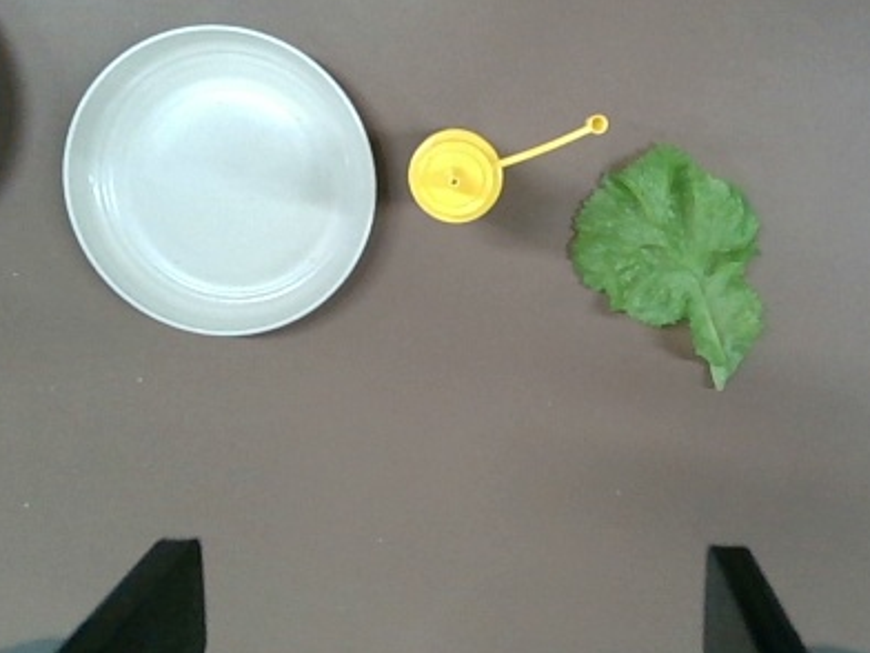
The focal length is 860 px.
Always grabbing the leftmost remaining item in view, which of the yellow squeeze bottle seen at (458, 176) or the lettuce leaf gets picked second?

the lettuce leaf

If you edit the photo so the lettuce leaf and the yellow squeeze bottle seen at (458, 176) trade places, would the lettuce leaf then be on the right or left of the yellow squeeze bottle seen at (458, 176)?

left

